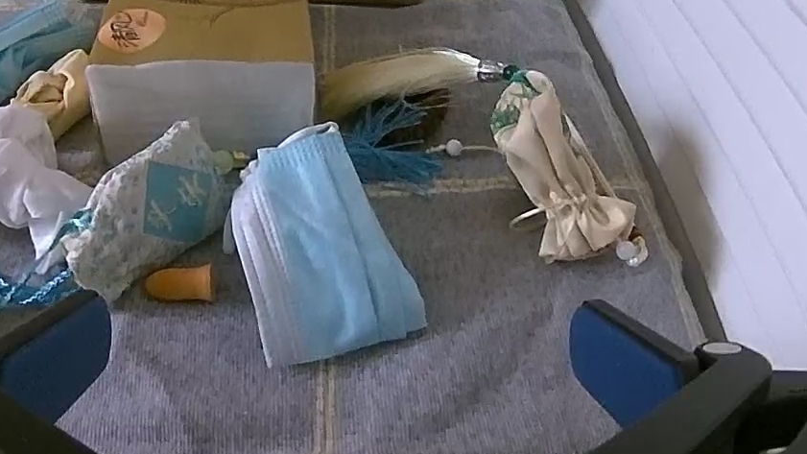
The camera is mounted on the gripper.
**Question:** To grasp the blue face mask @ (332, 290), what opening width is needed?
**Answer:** 5.2 centimeters

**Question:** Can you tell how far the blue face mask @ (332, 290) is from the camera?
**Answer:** 24.9 centimeters

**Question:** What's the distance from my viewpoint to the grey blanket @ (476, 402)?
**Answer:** 23.7 centimeters

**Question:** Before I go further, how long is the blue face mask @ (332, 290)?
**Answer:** 8.6 centimeters

